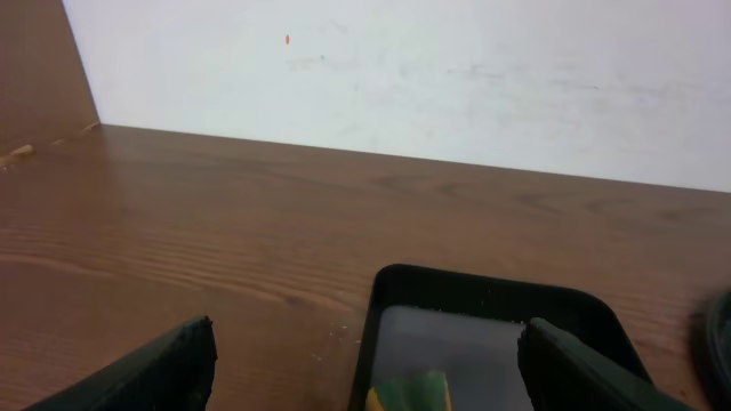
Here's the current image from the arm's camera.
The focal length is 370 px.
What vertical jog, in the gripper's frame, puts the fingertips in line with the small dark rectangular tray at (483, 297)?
5.3 inches down

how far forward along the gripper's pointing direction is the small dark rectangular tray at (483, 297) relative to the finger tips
6.9 inches

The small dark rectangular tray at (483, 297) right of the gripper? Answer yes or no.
yes

